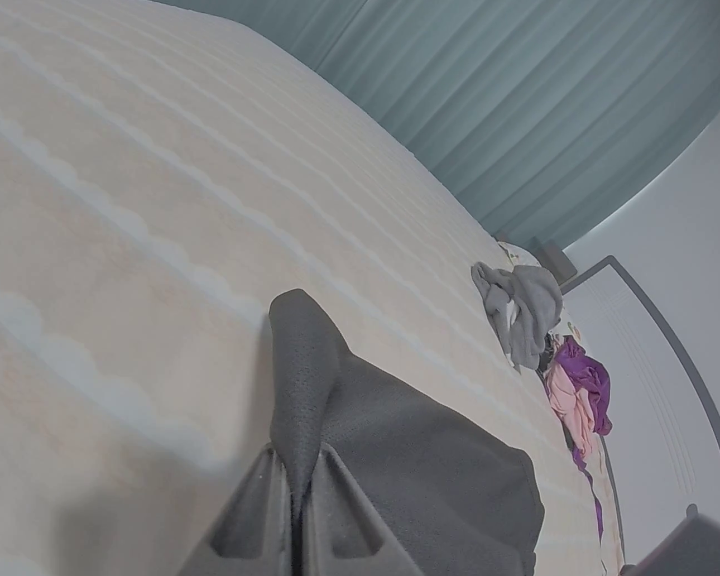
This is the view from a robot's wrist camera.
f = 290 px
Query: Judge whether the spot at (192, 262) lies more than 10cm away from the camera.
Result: yes
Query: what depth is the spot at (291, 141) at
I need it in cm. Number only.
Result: 33.7
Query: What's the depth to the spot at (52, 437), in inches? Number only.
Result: 2.2
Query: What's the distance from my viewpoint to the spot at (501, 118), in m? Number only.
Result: 1.292
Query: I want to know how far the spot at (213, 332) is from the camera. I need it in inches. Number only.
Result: 5.1
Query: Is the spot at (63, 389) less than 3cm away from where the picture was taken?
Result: no
